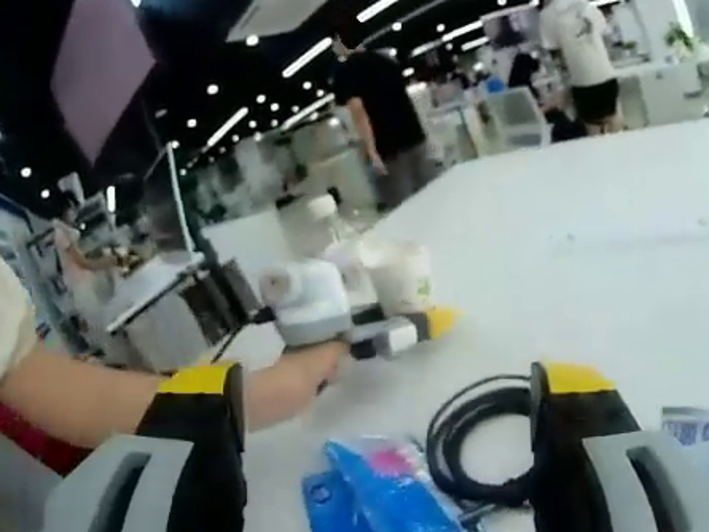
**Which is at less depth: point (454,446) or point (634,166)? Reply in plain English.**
Of point (454,446) and point (634,166), nearest the camera position is point (454,446).

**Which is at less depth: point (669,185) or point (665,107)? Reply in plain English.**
Of point (669,185) and point (665,107), nearest the camera position is point (669,185).

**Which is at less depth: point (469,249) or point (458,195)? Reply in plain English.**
Of point (469,249) and point (458,195), nearest the camera position is point (469,249).

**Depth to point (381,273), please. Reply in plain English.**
Measured from the camera, point (381,273) is 13.9 in away.

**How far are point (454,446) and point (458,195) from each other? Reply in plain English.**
A straight line from point (454,446) to point (458,195) would be 26.6 in long.

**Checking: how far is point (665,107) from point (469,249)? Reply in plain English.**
From point (665,107) to point (469,249) it is 109.3 in.

